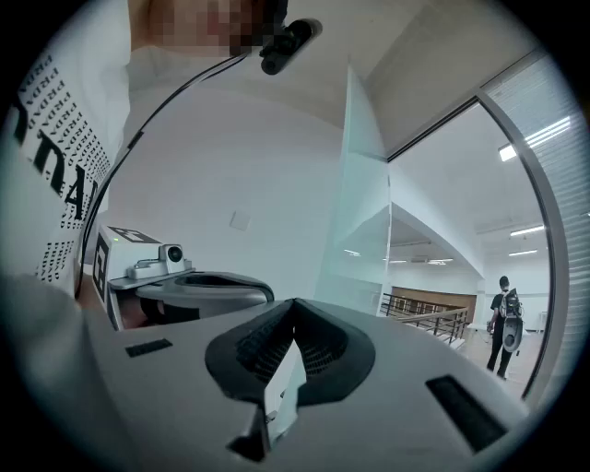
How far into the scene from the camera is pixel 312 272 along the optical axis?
110.2 cm

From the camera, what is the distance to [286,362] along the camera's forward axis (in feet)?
2.903

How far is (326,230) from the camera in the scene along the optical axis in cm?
117.4

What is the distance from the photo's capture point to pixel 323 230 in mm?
1164

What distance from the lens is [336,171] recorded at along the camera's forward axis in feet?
4.171

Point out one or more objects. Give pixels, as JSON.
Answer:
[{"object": "railing", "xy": [424, 314]}, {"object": "person", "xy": [498, 318]}, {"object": "door pane", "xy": [355, 213]}]
